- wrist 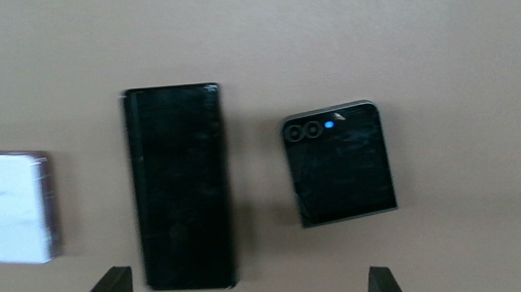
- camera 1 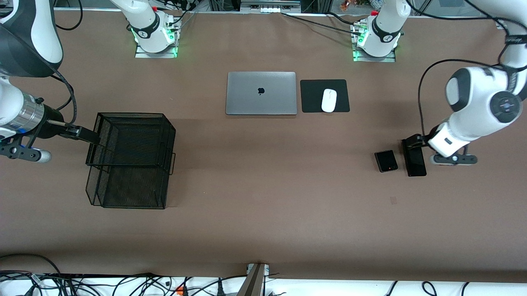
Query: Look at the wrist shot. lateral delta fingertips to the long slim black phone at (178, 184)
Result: 2.4 inches left.
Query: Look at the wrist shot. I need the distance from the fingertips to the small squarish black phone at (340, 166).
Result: 5.5 inches.
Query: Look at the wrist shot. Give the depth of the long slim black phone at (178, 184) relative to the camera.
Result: 11.6 inches.
